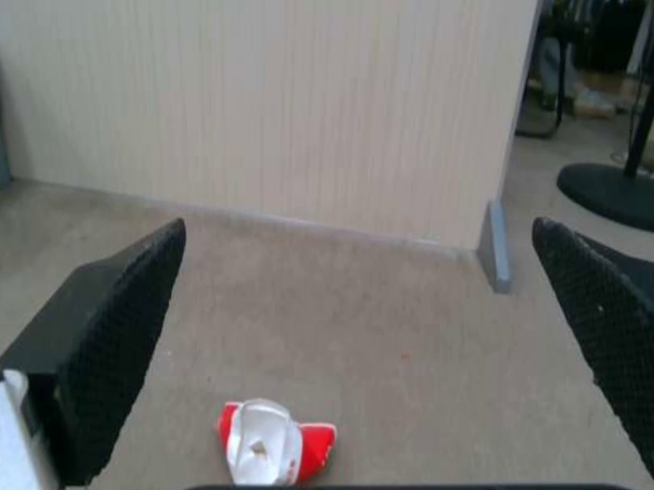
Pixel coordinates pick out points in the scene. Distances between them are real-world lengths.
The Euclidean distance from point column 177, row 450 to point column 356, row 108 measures 63.5 centimeters.
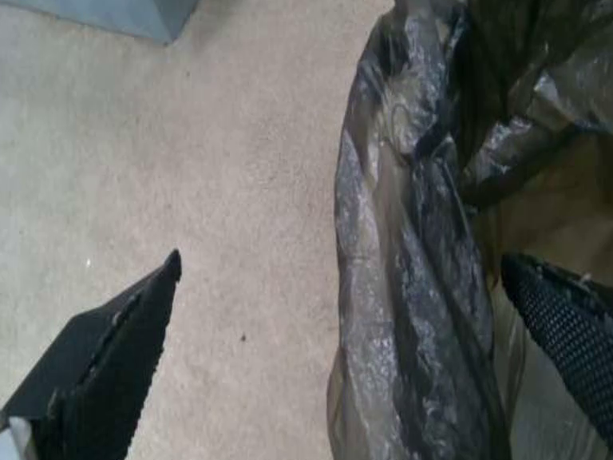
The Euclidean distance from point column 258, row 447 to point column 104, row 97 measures 39.4 centimeters.
